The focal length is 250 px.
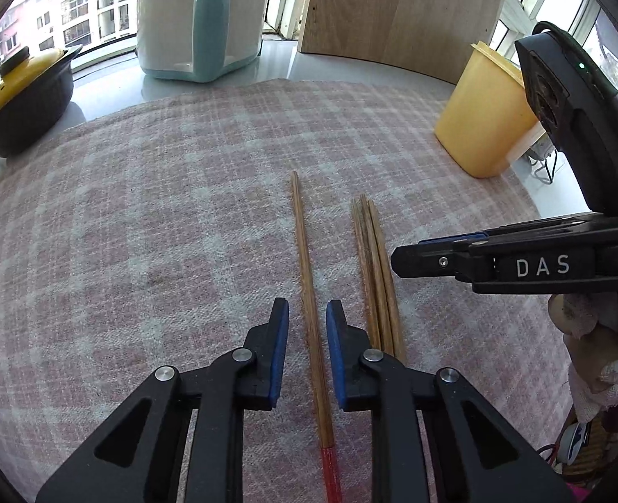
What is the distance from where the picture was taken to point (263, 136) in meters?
0.191

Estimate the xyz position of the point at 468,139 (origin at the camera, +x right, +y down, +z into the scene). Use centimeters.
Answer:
(17.8, -12.2, 21.9)

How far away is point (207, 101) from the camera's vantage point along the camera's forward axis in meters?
0.199

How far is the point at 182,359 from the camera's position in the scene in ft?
0.353

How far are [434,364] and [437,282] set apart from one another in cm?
5.9

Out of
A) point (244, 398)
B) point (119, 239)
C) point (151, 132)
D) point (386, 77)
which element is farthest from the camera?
point (386, 77)

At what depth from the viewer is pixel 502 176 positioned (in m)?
0.278

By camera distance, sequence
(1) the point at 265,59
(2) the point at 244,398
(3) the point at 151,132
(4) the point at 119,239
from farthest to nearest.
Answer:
(1) the point at 265,59 > (3) the point at 151,132 > (4) the point at 119,239 > (2) the point at 244,398

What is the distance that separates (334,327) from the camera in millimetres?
98

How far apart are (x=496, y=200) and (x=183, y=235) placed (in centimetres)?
32.3

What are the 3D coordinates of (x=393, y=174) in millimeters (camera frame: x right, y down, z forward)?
(74, -67, 205)

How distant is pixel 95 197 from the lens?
0.131 m

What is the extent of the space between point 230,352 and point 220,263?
0.067 metres

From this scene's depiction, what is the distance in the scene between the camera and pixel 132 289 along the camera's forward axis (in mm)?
115

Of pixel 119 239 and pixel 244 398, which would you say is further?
pixel 119 239

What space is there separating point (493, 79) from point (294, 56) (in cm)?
28.4

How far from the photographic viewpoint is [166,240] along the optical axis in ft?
0.438

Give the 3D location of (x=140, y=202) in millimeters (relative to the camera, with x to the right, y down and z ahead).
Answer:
(-112, -32, 139)

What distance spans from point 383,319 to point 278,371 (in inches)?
3.19

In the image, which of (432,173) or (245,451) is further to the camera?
(432,173)

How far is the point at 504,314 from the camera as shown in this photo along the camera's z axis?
16.6 centimetres

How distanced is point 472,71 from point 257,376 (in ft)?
1.033

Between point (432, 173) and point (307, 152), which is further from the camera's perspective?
point (432, 173)
